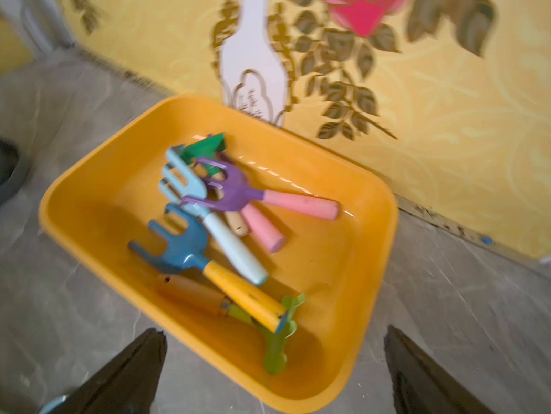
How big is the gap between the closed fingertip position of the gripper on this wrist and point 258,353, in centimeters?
17.5

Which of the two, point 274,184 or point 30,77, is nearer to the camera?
point 274,184

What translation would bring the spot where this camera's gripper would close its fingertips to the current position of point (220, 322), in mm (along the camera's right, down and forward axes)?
(-59, 69, 162)

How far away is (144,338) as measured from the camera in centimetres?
8.4

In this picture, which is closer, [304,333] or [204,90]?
[304,333]

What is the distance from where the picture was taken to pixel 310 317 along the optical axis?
0.27 m

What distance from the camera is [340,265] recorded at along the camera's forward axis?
0.31 m

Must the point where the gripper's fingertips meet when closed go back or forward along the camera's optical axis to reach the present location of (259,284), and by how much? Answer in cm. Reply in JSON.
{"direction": "forward", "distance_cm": 17.2}

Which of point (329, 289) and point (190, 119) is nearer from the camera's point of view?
point (329, 289)

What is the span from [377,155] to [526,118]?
0.16 m

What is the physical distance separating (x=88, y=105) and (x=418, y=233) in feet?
1.98

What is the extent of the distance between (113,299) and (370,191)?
0.34 meters

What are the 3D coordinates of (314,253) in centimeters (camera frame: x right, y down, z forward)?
(5.2, 5.8, 31.2)

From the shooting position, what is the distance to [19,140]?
14.39 inches

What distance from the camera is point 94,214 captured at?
294 millimetres

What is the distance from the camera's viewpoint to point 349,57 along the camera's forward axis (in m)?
0.30

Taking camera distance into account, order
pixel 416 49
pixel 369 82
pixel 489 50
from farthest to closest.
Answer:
pixel 369 82, pixel 416 49, pixel 489 50

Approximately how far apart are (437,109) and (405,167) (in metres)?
0.09

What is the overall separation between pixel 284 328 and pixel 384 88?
29.9cm

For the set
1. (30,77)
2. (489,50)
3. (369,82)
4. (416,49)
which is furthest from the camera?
(30,77)

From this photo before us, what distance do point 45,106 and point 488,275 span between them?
75.7 cm

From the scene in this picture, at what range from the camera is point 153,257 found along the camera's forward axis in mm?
279

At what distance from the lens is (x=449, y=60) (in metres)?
0.26

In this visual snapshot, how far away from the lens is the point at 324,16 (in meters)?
0.29

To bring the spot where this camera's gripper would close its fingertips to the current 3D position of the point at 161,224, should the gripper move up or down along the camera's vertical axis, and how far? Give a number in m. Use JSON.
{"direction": "up", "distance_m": 0.029}

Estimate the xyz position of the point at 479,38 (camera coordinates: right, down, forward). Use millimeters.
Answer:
(198, -153, 233)

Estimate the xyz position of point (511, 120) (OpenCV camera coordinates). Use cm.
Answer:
(25.1, -8.5, 25.6)
